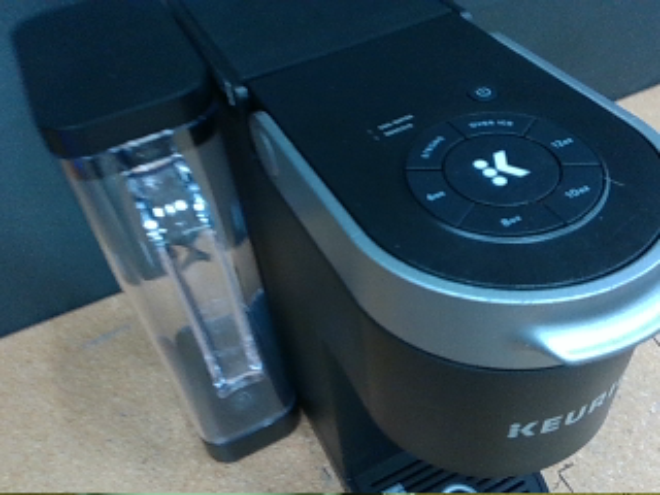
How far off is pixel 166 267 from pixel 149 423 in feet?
0.908

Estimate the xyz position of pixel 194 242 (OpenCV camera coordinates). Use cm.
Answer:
(-6.3, -0.2, 27.6)

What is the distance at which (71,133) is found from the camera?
262mm

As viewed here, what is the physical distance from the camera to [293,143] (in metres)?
0.240

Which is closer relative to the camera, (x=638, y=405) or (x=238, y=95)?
(x=238, y=95)

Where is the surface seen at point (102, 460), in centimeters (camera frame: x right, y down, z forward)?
(-18.3, 16.4, 48.9)

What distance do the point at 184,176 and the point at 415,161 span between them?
0.364 feet

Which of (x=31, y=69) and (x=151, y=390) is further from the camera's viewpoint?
(x=151, y=390)

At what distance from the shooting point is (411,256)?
0.635 feet

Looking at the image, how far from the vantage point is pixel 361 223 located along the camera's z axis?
0.675ft

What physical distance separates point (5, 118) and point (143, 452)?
27.0 centimetres

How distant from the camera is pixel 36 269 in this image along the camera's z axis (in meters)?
0.555

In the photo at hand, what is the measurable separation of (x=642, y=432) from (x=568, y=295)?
1.158 feet

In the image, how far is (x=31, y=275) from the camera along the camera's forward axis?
557 millimetres

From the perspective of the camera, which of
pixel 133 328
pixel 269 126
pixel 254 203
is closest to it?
pixel 269 126

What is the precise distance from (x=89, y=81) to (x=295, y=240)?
0.380 ft

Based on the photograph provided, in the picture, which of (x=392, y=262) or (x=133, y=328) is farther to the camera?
(x=133, y=328)

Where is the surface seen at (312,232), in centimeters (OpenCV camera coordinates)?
(-1.1, -0.6, 24.5)

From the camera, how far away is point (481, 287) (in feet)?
0.605

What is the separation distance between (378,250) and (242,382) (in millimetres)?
186

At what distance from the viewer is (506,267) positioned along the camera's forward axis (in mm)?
188

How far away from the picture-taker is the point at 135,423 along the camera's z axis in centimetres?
50.8

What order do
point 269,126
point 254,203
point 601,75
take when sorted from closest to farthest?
point 269,126
point 254,203
point 601,75
